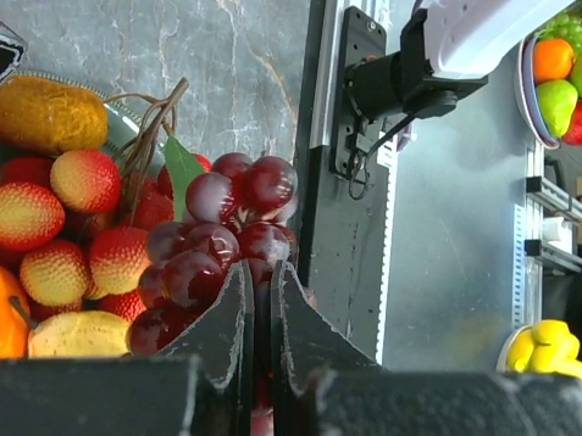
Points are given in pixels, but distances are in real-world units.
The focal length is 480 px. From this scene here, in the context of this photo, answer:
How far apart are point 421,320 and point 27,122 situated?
0.501 metres

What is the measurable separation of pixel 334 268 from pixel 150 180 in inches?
9.92

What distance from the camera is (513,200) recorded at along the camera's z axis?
32.15 inches

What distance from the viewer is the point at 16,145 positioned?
0.263 m

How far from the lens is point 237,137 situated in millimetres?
429

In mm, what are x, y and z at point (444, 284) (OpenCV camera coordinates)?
(205, 89, 648)

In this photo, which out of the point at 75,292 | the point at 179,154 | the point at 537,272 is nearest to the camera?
the point at 75,292

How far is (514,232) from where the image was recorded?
0.812m

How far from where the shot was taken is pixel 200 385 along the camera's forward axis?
3.8 cm

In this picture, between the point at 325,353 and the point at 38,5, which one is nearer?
the point at 325,353

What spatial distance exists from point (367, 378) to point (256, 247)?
0.379 ft

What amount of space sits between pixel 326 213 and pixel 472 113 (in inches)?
14.69

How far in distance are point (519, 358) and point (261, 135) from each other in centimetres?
54.4

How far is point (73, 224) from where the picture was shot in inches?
10.61

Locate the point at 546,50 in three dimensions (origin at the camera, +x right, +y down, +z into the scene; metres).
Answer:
(0.418, -0.275, 0.792)

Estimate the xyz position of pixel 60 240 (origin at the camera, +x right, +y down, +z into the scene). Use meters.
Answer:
(-0.128, 0.013, 0.260)

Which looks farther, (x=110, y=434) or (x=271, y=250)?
(x=271, y=250)

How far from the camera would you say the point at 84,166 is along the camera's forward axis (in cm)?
25.8

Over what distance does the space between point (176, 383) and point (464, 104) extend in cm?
76.0

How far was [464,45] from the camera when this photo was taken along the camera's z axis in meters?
0.367

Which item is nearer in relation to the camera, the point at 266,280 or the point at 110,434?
the point at 110,434

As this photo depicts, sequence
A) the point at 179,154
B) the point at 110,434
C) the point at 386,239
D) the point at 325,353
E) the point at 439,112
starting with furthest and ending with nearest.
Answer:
the point at 386,239, the point at 439,112, the point at 179,154, the point at 325,353, the point at 110,434

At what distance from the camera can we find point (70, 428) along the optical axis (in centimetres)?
3.0
